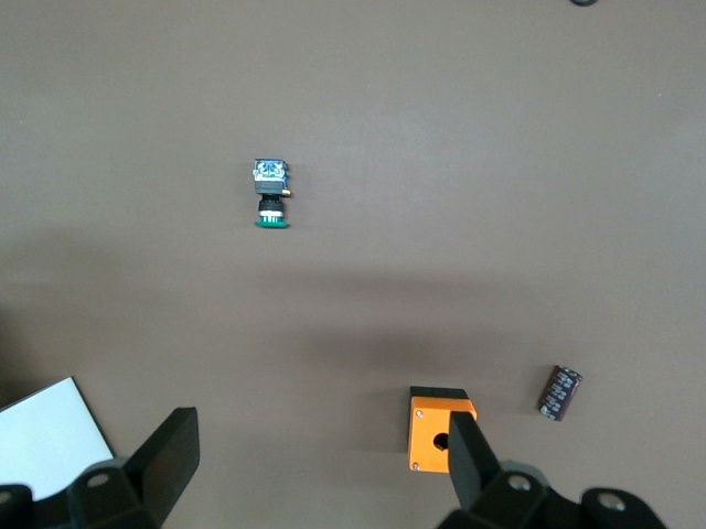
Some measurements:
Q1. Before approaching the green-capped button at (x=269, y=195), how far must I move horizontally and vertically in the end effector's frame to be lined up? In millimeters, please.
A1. To center the green-capped button at (x=269, y=195) on the tool axis, the gripper moves 86 mm to the left and 103 mm up.

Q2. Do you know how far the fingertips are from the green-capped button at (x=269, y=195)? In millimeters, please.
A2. From the end effector fingertips to the green-capped button at (x=269, y=195) it is 375 mm.

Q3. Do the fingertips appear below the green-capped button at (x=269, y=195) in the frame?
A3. Yes.

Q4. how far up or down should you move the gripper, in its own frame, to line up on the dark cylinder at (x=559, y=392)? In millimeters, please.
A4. The gripper's vertical error to the dark cylinder at (x=559, y=392), expressed in its own frame, is 133 mm down.

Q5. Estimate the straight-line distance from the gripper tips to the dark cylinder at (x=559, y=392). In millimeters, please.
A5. The Euclidean distance from the gripper fingertips to the dark cylinder at (x=559, y=392) is 443 mm.

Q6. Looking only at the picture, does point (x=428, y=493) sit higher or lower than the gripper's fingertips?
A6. Point (x=428, y=493) is lower in the picture.

